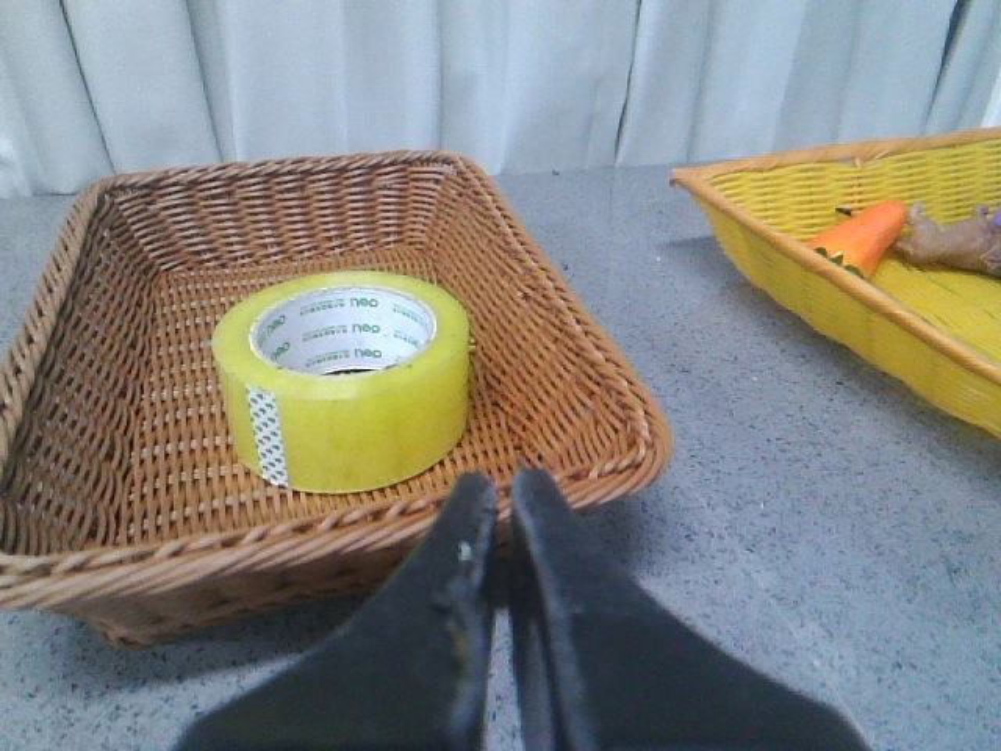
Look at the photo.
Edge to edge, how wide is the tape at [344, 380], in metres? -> About 0.103 metres.
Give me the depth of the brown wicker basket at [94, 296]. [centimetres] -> It's about 39.2 centimetres away.
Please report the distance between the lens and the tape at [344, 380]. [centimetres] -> Somewhere near 30.6 centimetres.
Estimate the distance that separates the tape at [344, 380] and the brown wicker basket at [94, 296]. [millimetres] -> 171 millimetres or so.
